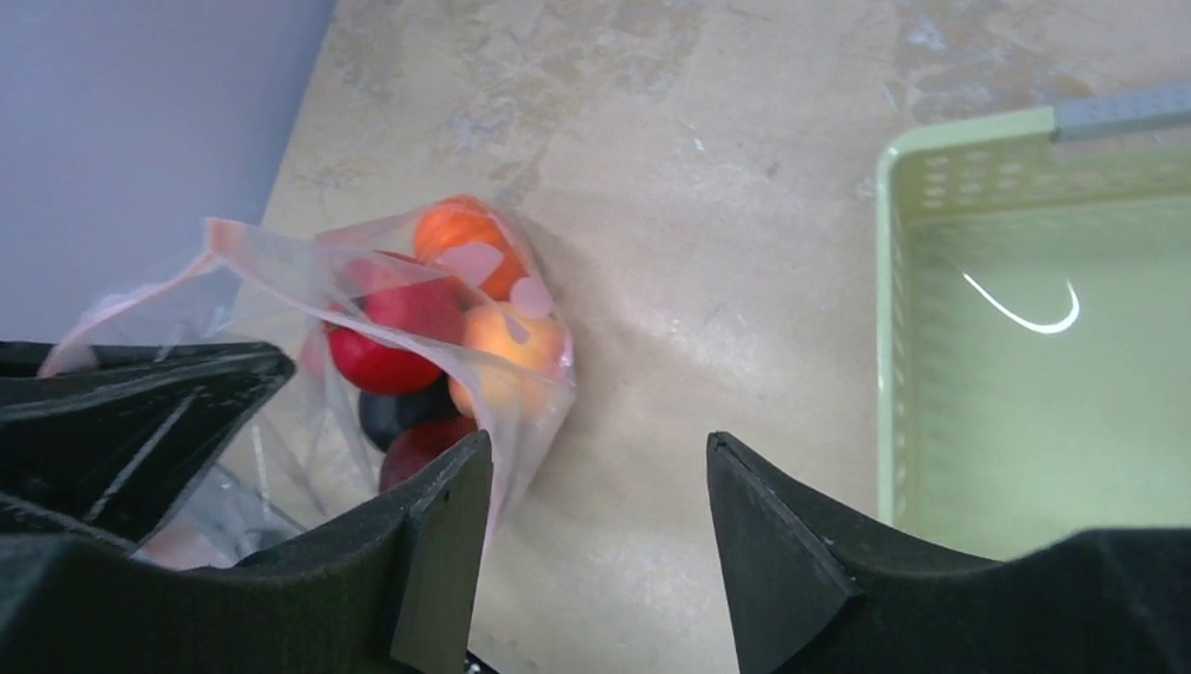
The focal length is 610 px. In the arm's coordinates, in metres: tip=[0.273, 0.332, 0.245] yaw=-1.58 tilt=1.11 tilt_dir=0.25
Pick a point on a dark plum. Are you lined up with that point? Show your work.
Dark plum: at (399, 410)
Going straight down, the gripper lands at: (789, 474)
Error right in the image: about -0.210 m
Error up in the image: about 0.039 m
Image right, in the arm's axes = (cos(yaw), sin(yaw)) = (cos(-1.58), sin(-1.58)) = (-0.009, -1.000)
Image up, in the arm's axes = (-sin(yaw), cos(yaw)) = (1.000, -0.009)
Move = error right * image right + error up * image up = -0.210 * (-0.009, -1.000) + 0.039 * (1.000, -0.009) = (0.041, 0.210) m
Goal = tip + move = (0.273, 0.332) + (0.041, 0.210) = (0.314, 0.542) m
Length of the move = sqrt(0.041^2 + 0.210^2) = 0.214 m
Lined up (within 0.02 m)? 0.214 >= 0.02, so no
